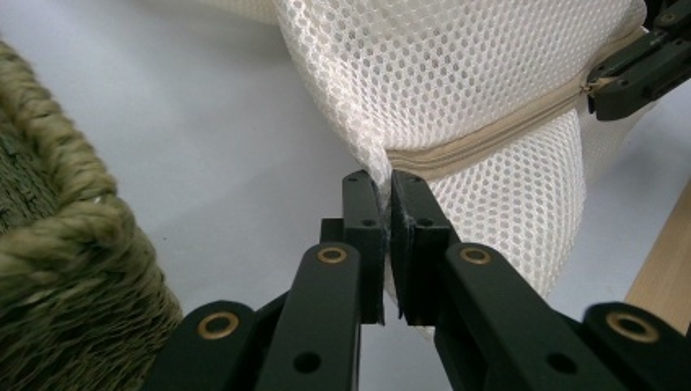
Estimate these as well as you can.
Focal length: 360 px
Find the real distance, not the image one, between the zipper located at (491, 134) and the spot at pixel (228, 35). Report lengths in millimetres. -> roughly 173 mm
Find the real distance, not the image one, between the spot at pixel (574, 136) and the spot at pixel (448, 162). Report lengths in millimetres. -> roughly 71 mm
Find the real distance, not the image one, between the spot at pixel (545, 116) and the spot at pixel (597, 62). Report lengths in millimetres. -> roughly 44 mm
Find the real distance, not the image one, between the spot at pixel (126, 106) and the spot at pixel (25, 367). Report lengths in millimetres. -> roughly 154 mm
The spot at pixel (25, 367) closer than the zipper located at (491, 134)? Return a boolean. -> true
